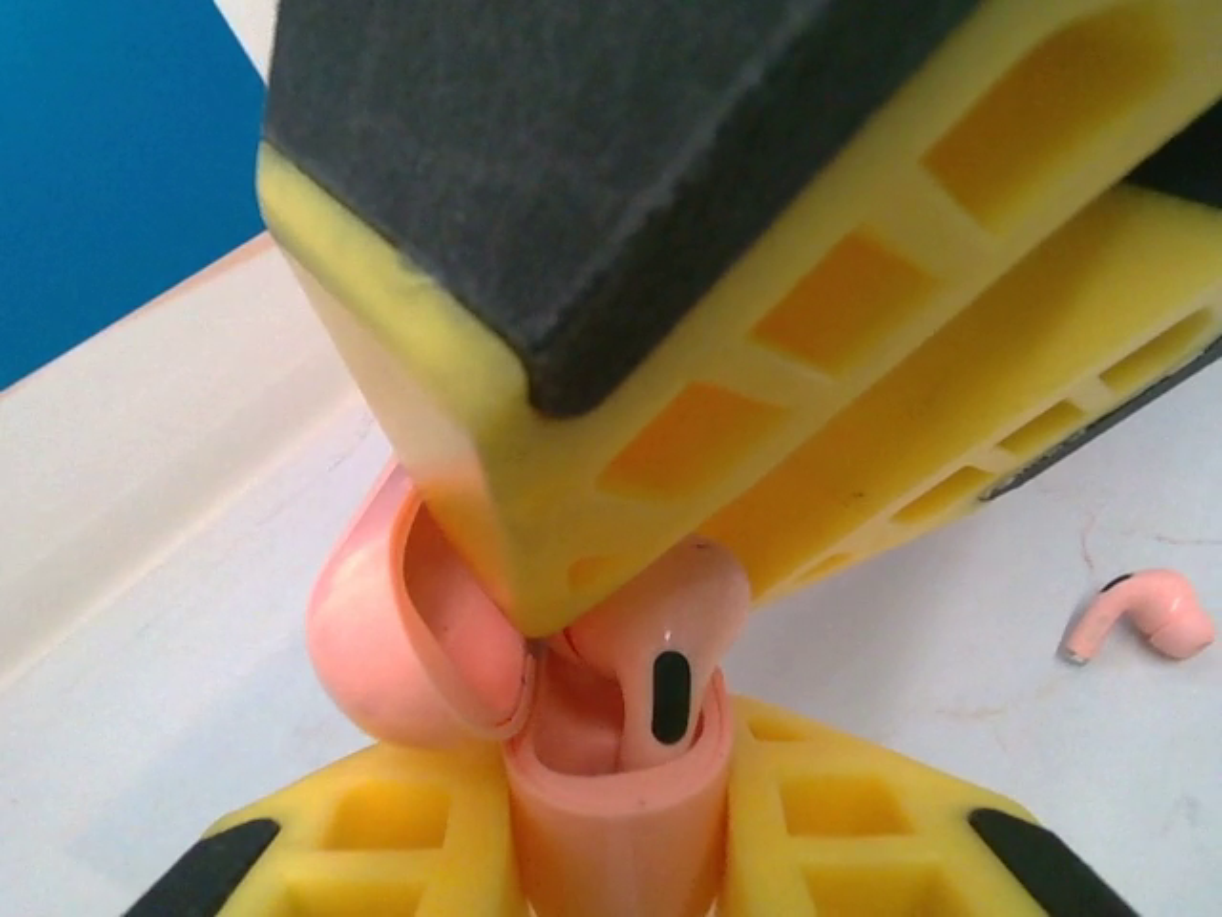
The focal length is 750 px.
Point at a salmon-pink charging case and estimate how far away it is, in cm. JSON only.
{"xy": [417, 654], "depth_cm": 5.9}
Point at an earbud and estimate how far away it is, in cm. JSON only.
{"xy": [1159, 602], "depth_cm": 17.8}
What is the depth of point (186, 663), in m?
0.364
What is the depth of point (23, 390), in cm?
44.2
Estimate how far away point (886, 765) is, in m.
0.072
